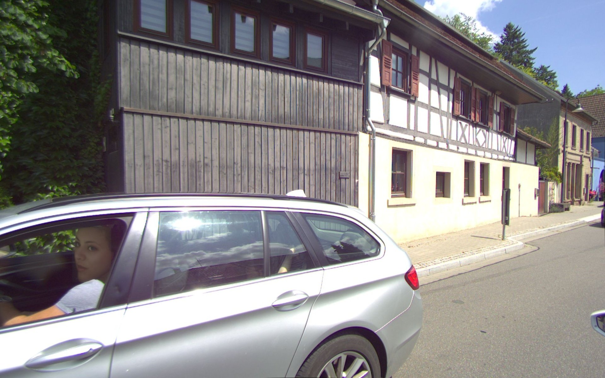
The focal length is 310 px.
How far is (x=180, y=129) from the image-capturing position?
493 cm

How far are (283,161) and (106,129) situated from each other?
122 inches

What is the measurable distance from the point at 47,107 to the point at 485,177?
1337 centimetres

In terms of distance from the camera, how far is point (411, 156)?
8.16 m

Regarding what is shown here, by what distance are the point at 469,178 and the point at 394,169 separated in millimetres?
4706

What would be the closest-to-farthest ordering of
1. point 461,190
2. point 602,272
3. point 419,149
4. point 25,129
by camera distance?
point 25,129, point 602,272, point 419,149, point 461,190

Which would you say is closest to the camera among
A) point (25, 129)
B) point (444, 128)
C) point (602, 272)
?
point (25, 129)

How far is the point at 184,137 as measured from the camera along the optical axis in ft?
16.3

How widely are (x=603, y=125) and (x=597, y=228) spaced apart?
3179 centimetres

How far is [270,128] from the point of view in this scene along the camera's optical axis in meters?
5.83

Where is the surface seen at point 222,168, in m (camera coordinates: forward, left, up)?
(5.28, 1.41, 0.36)

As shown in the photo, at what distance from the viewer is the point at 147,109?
4.68m

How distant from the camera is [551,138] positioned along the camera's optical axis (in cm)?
2132

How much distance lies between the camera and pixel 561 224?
41.9 ft

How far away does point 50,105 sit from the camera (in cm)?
552

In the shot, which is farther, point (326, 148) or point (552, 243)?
point (552, 243)

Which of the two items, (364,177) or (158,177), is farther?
(364,177)

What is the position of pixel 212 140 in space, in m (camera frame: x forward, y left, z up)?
(5.17, 1.53, 0.82)

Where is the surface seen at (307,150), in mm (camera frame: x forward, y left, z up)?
(6105, -59, 767)

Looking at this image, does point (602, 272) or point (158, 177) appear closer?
point (158, 177)

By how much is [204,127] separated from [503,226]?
10.4m

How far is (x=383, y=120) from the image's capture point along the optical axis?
7591 mm

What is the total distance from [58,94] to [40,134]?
0.77 metres
